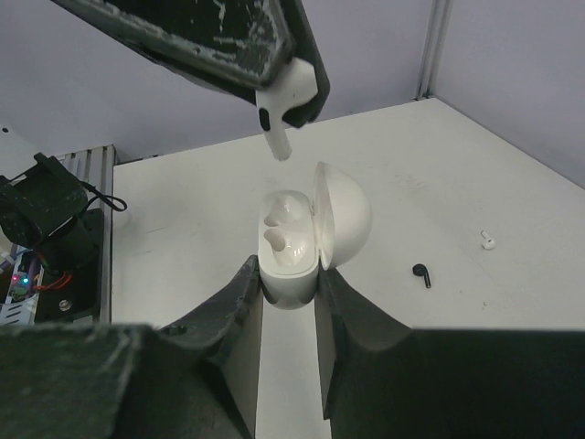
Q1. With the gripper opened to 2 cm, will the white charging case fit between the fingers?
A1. no

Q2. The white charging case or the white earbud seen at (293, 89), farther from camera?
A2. white charging case

